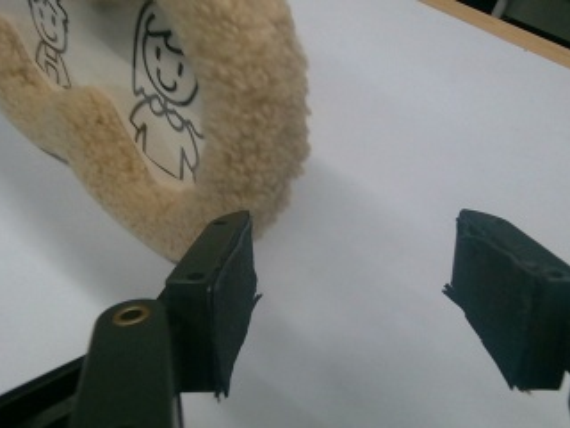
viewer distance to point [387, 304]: 18cm
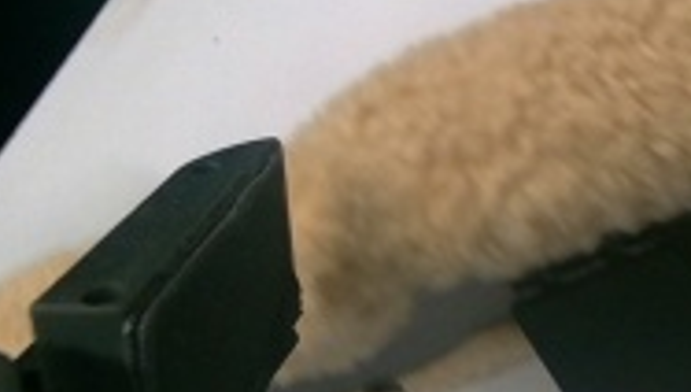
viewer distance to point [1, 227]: 46cm
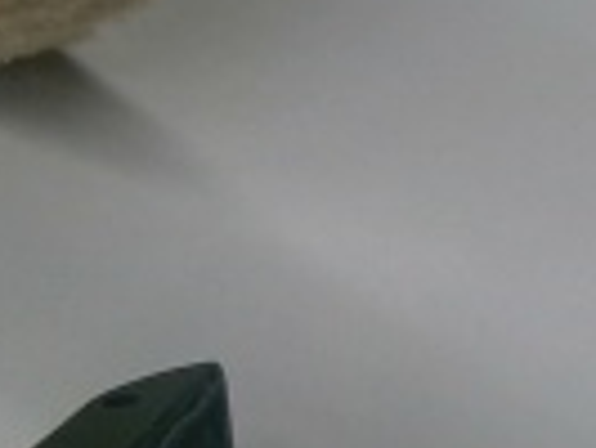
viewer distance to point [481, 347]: 14cm
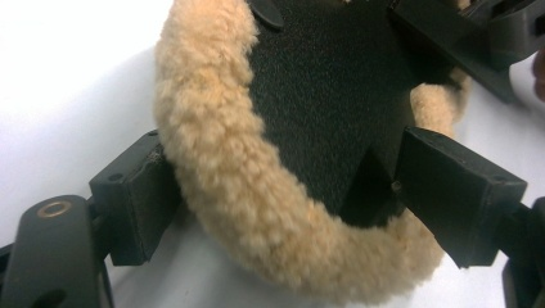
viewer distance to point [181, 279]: 9cm
